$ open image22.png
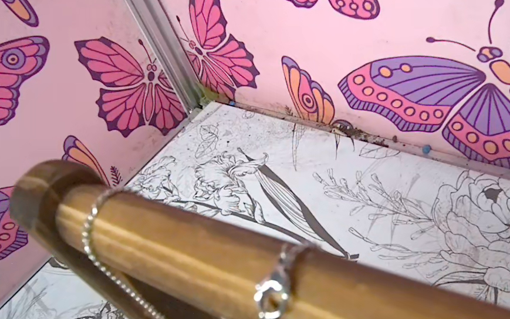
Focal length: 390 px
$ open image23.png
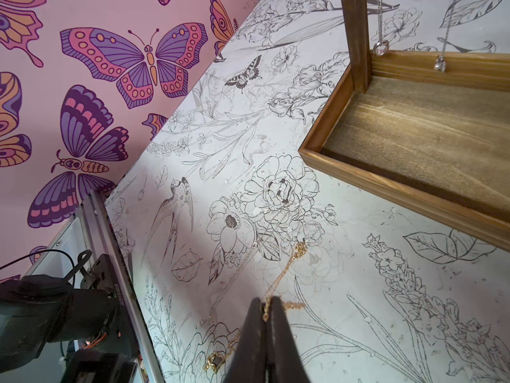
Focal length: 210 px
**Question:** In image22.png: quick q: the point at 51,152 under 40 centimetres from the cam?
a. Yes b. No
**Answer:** b

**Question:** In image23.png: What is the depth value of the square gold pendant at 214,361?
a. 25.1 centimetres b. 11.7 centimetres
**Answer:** a

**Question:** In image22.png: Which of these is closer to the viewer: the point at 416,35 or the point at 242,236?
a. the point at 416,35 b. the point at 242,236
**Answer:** b

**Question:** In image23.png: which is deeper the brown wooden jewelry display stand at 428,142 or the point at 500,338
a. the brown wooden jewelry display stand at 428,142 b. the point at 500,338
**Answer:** a

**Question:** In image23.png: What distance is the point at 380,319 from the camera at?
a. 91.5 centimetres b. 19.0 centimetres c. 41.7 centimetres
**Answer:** b

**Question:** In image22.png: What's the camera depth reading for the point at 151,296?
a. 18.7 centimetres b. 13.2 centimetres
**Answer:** b

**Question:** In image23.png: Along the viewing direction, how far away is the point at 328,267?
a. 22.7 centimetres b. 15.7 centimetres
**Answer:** a

